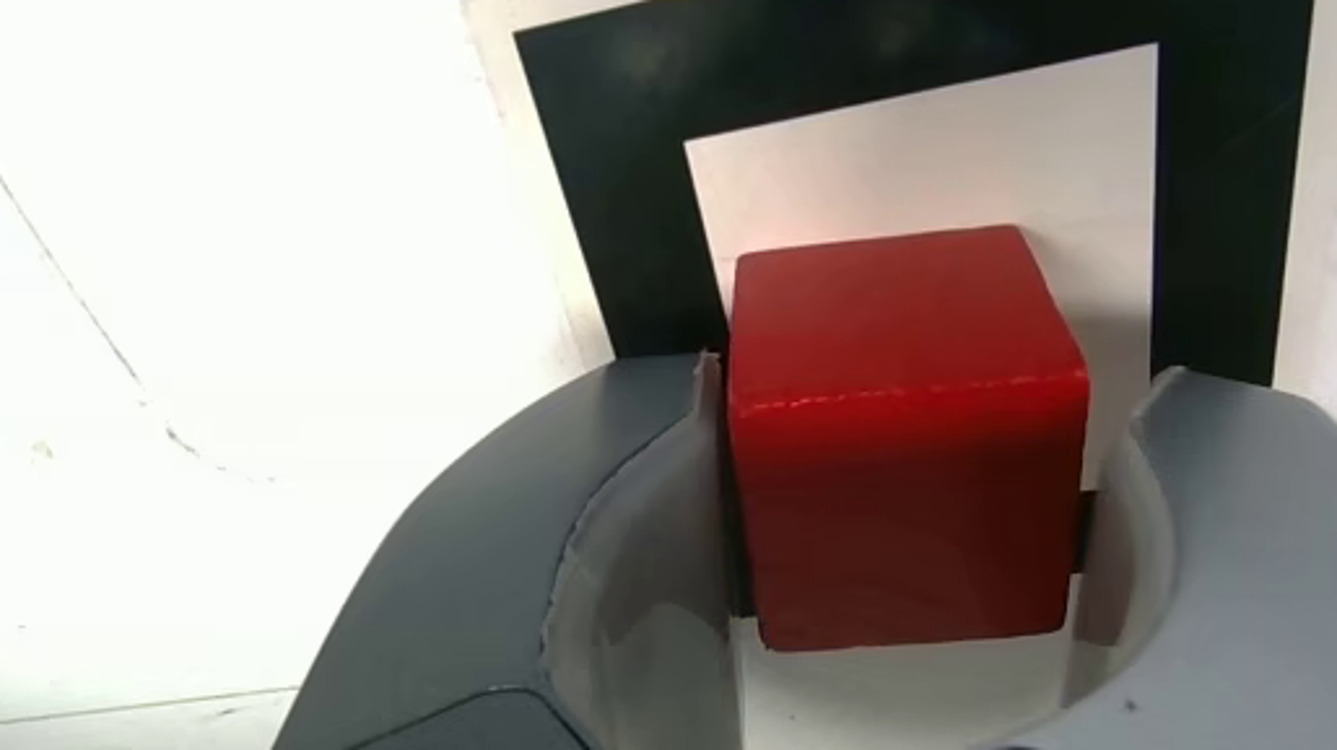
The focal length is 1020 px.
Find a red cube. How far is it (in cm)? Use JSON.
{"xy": [907, 369], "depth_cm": 11.2}
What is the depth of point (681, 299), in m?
0.150
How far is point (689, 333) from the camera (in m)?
0.153
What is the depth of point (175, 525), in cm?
18.1
